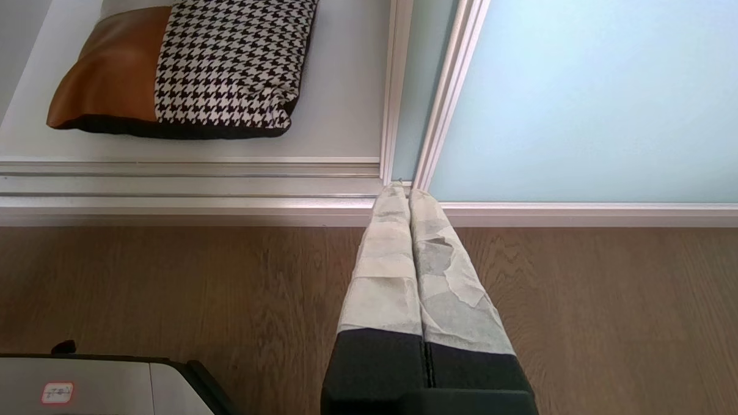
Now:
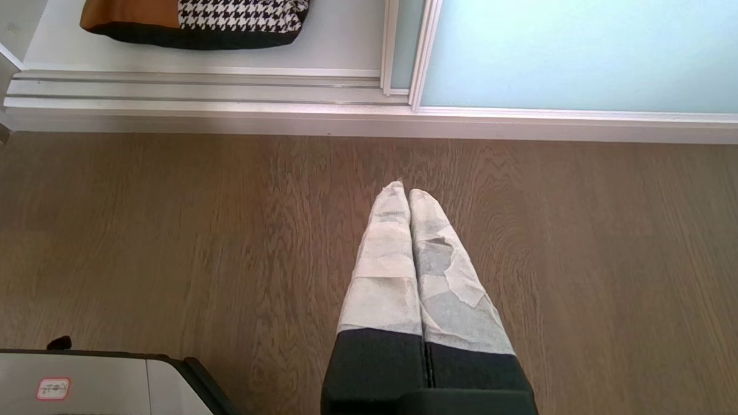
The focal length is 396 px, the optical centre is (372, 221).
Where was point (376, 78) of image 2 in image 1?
[376, 165]
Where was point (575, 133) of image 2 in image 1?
[596, 220]
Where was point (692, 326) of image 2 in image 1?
out of view
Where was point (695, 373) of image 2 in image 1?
out of view
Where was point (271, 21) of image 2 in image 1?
[257, 116]
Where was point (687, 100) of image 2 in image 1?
[723, 192]
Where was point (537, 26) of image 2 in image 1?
[558, 138]
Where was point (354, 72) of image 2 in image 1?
[350, 159]
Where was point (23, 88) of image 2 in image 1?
out of view
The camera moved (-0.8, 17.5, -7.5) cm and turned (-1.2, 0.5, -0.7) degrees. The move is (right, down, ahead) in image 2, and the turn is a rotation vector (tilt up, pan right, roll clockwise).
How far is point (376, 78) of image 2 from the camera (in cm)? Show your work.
In image 1: (376, 165)
Lens distortion: small
Without the rotation = (376, 165) rotated by (1.2, -0.5, 0.7) degrees = (373, 157)
Shift in y = 157 - 78 = 79 px
Pixels from centre = 157 - 221 = -64 px
Depth = (focal length * move down - pixels from centre * move ahead) / shift = (396 * 17.5 - (-64) * (-7.5)) / 79 = (6930 - 480) / 79 = 6450 / 79 = 81.6 cm
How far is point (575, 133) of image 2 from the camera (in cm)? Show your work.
In image 1: (596, 220)
Lens distortion: small
Without the rotation = (596, 220) rotated by (1.2, -0.5, 0.7) degrees = (592, 214)
Shift in y = 214 - 133 = 81 px
Pixels from centre = 214 - 221 = -7 px
Depth = (focal length * move down - pixels from centre * move ahead) / shift = (396 * 17.5 - (-7) * (-7.5)) / 81 = (6930 - 52.5) / 81 = 6877.5 / 81 = 84.9 cm
